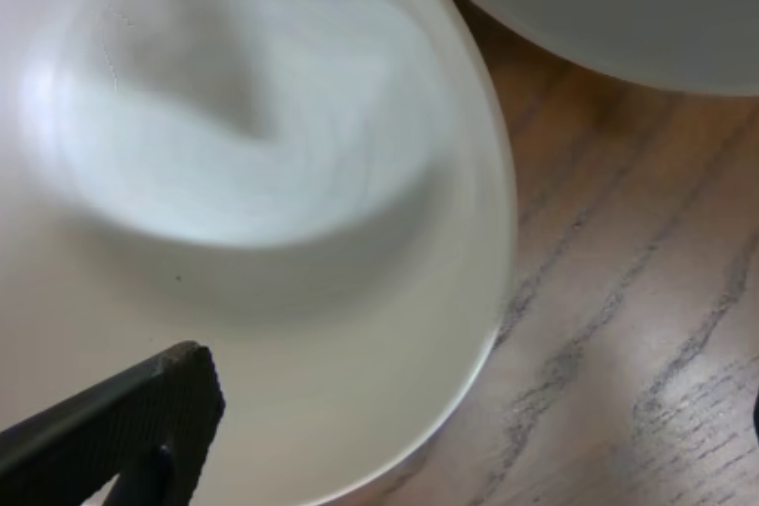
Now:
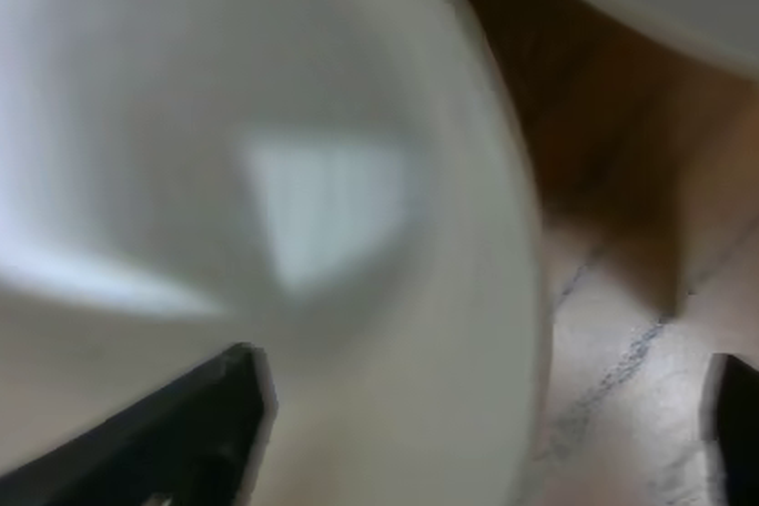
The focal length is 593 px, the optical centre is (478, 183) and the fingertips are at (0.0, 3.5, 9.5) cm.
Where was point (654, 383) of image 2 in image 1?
[630, 322]
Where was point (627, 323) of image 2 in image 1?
[604, 275]
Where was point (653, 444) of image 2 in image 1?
[634, 373]
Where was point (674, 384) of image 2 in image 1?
[645, 323]
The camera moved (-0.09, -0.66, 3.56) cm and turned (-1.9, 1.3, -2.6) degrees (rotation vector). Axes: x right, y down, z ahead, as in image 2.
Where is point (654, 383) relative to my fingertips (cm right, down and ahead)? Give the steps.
In image 1: (630, 322)
Lens distortion: small
Corrected for the turn = (630, 322) rotated by (1.9, -1.3, 2.6) degrees = (609, 307)
Shift in y = 307 - 383 = -76 px
Pixels from centre = 307 - 183 = 124 px
Depth = (focal length * move down - pixels from centre * move ahead) / shift = (593 * (-0.66) - 124 * 3.56) / (-76) = (-391.38 - 441.44) / (-76) = -832.82 / (-76) = 11.0 cm
Right of the camera = (x - centre x) * depth / focal length = (654 - 478) * 11.0 / 593 = 3.3 cm
Down from the camera = (y - centre y) * depth / focal length = (383 - 183) * 11.0 / 593 = 3.7 cm
From the fingertips = (right, down, depth) - fingertips = (3.3, 3.7, 11.0) - (0.0, 3.5, 9.5) = (3.3, 0.2, 1.5) cm
Between the fingers? maybe
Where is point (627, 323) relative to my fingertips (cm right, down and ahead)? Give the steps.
In image 1: (604, 275)
Lens distortion: small
Corrected for the turn = (604, 275) rotated by (1.9, -1.3, 2.6) degrees = (586, 260)
Shift in y = 260 - 323 = -63 px
Pixels from centre = 260 - 183 = 77 px
Depth = (focal length * move down - pixels from centre * move ahead) / shift = (593 * (-0.66) - 77 * 3.56) / (-63) = (-391.38 - 274.12) / (-63) = -665.5 / (-63) = 10.6 cm
Right of the camera = (x - centre x) * depth / focal length = (627 - 478) * 10.6 / 593 = 2.7 cm
Down from the camera = (y - centre y) * depth / focal length = (323 - 183) * 10.6 / 593 = 2.5 cm
From the fingertips = (right, down, depth) - fingertips = (2.7, 2.5, 10.6) - (0.0, 3.5, 9.5) = (2.7, -1.0, 1.1) cm
Between the fingers? maybe
